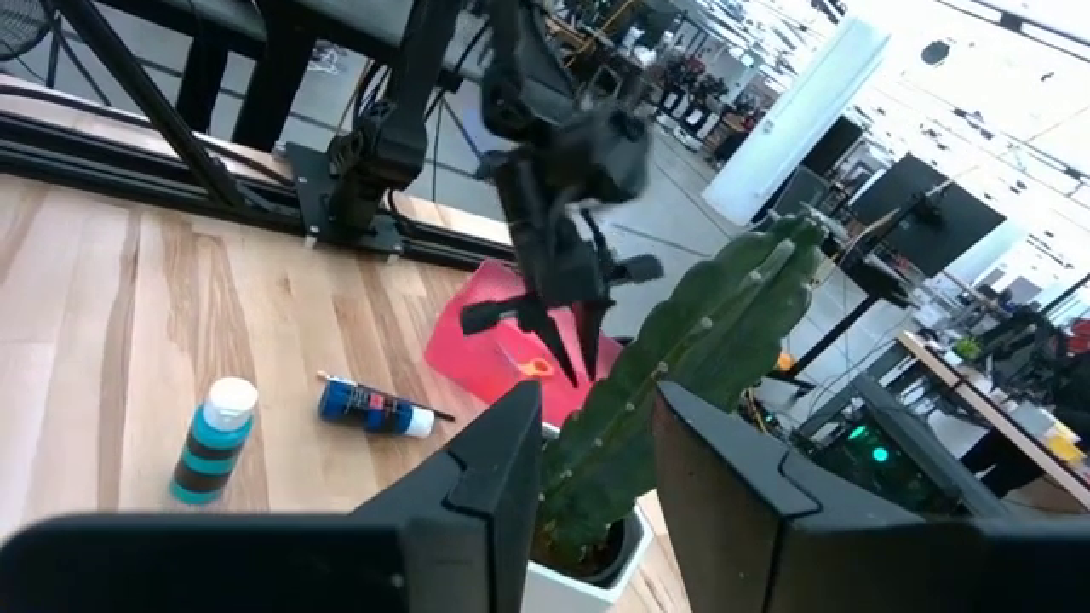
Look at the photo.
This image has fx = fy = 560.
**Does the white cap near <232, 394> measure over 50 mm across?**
No

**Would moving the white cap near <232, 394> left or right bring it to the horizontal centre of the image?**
Right

